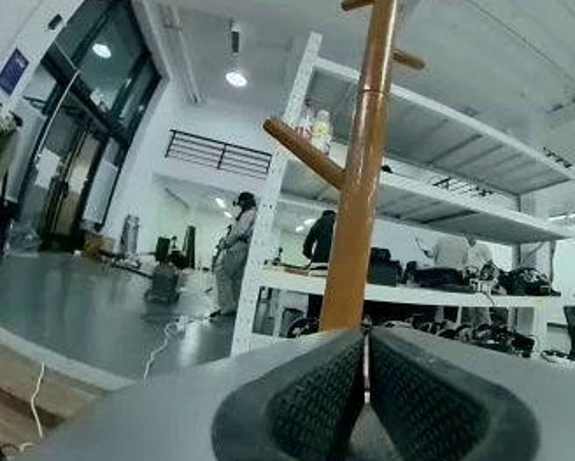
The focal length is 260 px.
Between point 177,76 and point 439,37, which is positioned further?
point 177,76

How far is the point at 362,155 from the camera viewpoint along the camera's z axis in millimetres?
201

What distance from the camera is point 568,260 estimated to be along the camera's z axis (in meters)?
3.346

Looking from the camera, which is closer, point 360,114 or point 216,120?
point 360,114

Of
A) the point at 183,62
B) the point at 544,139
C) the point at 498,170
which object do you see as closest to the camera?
the point at 498,170

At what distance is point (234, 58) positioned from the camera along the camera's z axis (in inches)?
198.33

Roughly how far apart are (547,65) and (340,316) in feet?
8.801

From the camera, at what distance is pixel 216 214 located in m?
6.781

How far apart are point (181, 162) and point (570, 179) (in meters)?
7.088

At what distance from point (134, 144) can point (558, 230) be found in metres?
7.063

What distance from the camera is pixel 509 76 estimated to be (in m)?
1.539

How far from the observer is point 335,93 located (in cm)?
110.6

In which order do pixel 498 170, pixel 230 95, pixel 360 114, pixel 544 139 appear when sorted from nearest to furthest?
pixel 360 114 < pixel 498 170 < pixel 544 139 < pixel 230 95

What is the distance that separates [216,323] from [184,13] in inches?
200.22

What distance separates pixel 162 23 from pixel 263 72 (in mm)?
2293

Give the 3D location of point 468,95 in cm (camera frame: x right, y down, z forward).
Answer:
(171.8, -133.6, 197.2)

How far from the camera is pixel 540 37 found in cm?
104.8

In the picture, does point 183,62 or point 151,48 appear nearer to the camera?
point 151,48

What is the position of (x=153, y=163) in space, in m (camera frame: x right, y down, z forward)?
(-3.320, -1.536, 6.377)

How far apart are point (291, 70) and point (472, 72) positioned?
3.770 metres

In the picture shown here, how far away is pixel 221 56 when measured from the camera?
506.7cm

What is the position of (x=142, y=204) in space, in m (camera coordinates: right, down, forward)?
(-3.548, -0.575, 6.451)

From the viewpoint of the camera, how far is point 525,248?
1564 mm
